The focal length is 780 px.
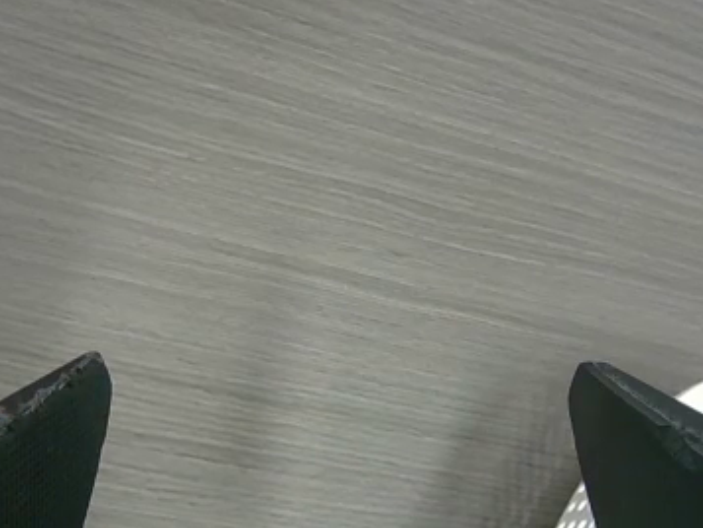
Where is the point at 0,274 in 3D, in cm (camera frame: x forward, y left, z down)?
(33.8, 15.3, 0.5)

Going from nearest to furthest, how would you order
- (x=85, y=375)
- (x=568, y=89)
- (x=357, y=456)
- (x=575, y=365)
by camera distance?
(x=85, y=375) → (x=357, y=456) → (x=575, y=365) → (x=568, y=89)

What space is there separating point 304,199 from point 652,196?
0.206 metres

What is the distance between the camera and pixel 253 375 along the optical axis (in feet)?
1.174

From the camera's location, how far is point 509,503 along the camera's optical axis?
376 mm

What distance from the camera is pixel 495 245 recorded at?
40.8cm

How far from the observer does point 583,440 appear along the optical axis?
141mm

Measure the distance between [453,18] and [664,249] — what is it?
17.7 centimetres

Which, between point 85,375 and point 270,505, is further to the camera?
point 270,505

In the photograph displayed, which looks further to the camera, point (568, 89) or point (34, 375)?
point (568, 89)

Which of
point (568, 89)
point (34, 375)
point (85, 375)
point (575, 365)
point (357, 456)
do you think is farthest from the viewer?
point (568, 89)

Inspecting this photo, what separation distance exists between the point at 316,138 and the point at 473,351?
0.440 ft

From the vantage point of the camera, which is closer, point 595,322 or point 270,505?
point 270,505

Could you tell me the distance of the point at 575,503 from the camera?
14.18 inches

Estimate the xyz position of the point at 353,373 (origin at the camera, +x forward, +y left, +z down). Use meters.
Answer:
(0.371, -0.001, 0.053)

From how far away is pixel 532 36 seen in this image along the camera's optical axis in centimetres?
44.7

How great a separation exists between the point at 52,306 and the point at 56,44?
0.126 metres

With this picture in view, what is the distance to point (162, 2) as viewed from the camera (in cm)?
39.0

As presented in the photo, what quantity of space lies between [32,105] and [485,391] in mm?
256

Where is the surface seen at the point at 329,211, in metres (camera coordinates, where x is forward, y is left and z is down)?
(0.387, 0.011, -0.026)

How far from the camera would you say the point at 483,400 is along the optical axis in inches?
15.17

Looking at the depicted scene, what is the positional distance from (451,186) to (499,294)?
0.204ft

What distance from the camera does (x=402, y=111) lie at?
0.412 meters
